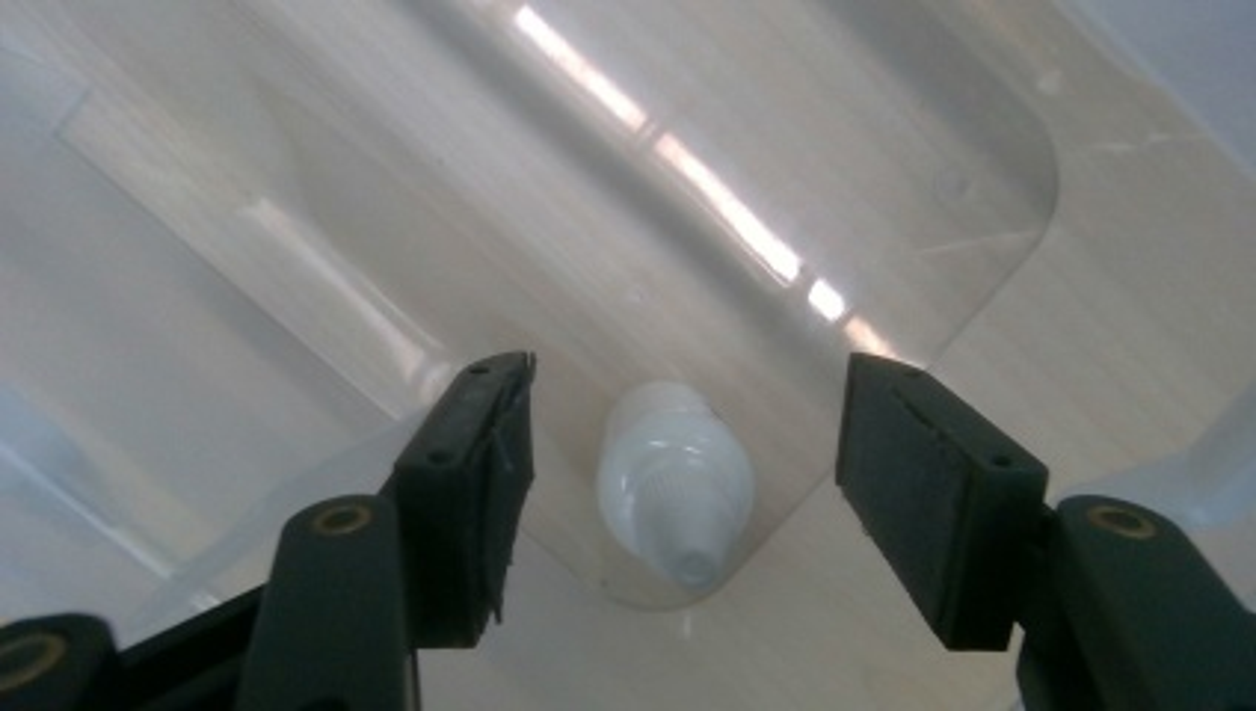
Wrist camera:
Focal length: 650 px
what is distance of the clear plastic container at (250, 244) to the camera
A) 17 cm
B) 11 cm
A
